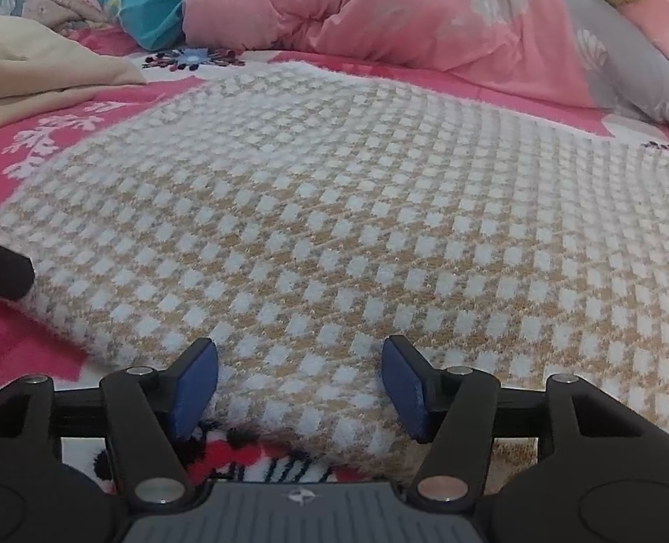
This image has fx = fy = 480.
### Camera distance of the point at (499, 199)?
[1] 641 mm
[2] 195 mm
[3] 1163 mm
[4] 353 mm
[2]

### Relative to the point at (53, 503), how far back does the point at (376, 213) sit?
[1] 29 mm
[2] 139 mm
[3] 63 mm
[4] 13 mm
[2]

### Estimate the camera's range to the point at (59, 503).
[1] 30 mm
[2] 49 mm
[2]

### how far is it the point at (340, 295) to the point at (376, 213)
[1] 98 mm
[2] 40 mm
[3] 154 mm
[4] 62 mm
[2]

